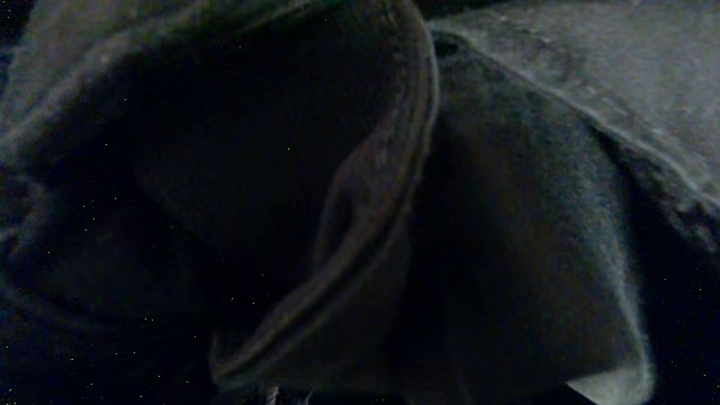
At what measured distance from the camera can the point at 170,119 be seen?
77 millimetres

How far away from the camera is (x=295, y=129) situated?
78mm

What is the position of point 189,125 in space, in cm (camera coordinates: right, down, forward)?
(-3.7, -1.7, 7.7)

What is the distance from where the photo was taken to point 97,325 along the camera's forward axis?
0.088m

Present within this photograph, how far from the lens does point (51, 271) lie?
0.084 metres

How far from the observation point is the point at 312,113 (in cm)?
7.8

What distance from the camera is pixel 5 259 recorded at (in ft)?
0.264

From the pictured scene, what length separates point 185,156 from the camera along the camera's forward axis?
0.078m

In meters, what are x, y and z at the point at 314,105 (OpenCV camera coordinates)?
(-0.010, -0.021, 0.078)

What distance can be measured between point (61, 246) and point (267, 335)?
0.179 ft

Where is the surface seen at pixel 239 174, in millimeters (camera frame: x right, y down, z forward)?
(-27, -6, 79)

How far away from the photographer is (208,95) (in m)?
0.076

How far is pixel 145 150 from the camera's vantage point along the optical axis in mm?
79
